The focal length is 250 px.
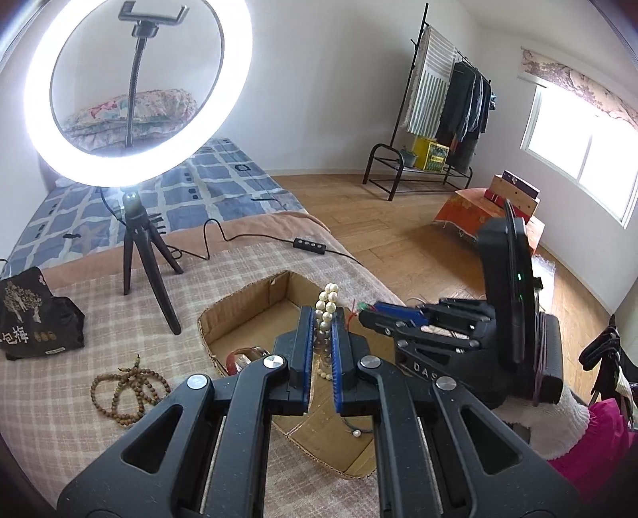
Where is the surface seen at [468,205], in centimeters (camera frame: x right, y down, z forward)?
(94.6, -29.0, 133.9)

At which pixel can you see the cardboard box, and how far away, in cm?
(243,297), 31.7 cm

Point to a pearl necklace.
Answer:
(327, 305)

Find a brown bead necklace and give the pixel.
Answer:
[127, 389]

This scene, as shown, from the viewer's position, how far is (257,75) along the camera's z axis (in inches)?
47.88

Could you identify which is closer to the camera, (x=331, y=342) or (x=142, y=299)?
(x=331, y=342)

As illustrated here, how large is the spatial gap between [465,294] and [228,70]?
4.047 feet

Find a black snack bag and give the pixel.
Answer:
(31, 314)

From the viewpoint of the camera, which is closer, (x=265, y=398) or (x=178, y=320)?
(x=265, y=398)

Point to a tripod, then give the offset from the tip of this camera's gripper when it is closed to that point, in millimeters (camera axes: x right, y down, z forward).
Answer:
(135,222), offset (-231, -70, 113)

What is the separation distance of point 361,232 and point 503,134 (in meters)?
2.29

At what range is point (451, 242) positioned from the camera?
4.719 ft

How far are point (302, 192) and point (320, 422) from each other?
1.48m

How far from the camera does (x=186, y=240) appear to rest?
1.525 ft

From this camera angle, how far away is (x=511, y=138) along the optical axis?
188.3 centimetres

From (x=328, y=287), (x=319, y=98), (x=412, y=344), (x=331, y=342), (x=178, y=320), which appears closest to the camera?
(x=331, y=342)

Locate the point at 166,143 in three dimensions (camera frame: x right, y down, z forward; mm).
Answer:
(-165, -116, 207)

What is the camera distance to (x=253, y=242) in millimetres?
505

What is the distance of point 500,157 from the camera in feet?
6.79

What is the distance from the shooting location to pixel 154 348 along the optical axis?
267 mm

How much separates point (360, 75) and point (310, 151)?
752 millimetres

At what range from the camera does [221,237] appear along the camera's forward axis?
497 millimetres
